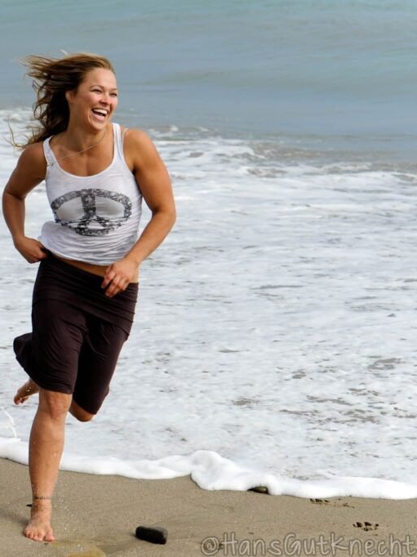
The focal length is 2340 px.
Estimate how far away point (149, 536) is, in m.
9.031
